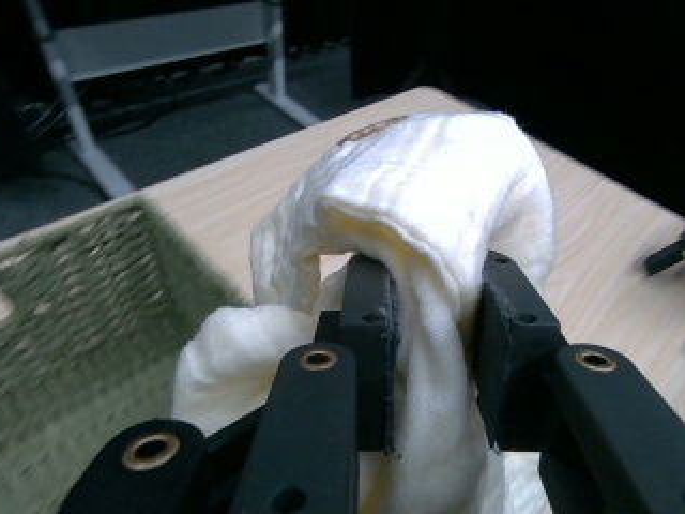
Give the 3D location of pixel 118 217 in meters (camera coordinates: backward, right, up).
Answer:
(-0.312, -0.142, 0.025)

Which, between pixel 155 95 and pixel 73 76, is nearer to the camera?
pixel 73 76

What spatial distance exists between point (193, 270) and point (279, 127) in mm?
1691

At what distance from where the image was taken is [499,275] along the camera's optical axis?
0.091m

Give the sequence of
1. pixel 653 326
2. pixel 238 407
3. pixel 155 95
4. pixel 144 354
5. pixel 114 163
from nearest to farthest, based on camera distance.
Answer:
pixel 238 407 → pixel 144 354 → pixel 653 326 → pixel 114 163 → pixel 155 95

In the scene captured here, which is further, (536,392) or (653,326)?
(653,326)

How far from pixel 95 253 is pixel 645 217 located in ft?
1.817

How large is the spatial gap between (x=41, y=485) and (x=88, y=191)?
4.747 feet

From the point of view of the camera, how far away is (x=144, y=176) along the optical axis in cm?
163.8

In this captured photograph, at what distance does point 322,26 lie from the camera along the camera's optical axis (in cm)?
238.7

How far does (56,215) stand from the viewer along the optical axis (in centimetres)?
148.6

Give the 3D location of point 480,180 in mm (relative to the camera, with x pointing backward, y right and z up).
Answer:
(-102, 31, 17)

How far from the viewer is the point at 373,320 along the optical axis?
3.17 inches

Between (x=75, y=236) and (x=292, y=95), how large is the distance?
1.905 metres

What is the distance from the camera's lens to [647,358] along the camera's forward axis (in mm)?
376

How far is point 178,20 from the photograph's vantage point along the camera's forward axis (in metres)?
1.627

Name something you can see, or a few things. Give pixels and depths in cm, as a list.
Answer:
- cloth (437, 202): 9.4 cm

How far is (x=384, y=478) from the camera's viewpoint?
3.57 inches
